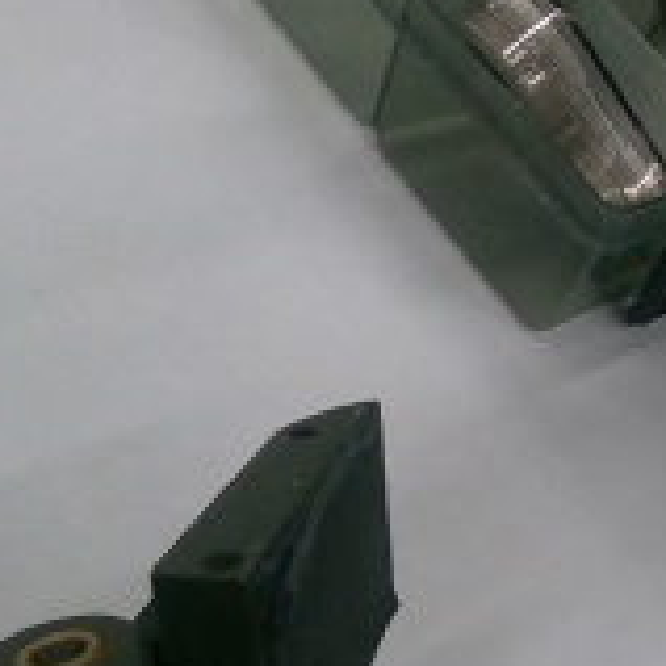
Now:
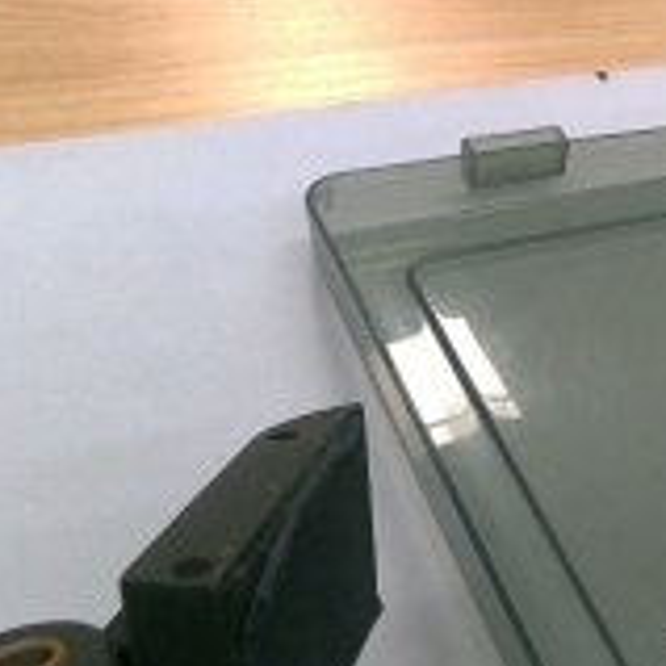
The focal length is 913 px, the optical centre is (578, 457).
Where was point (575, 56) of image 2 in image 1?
out of view
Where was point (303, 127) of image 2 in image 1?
out of view
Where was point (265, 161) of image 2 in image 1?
out of view
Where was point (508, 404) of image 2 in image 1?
out of view
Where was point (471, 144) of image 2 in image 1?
out of view
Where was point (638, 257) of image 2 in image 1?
out of view
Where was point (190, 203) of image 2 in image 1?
out of view
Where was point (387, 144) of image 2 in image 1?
out of view
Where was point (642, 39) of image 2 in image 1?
out of view
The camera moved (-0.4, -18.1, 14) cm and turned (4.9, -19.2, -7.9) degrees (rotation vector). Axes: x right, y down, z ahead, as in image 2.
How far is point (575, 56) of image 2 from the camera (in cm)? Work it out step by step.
In image 1: out of view, so can't triangulate
Depth by eye: about 24.4 cm
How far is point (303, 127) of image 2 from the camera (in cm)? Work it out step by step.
In image 1: out of view, so can't triangulate
Depth by eye: about 17.7 cm
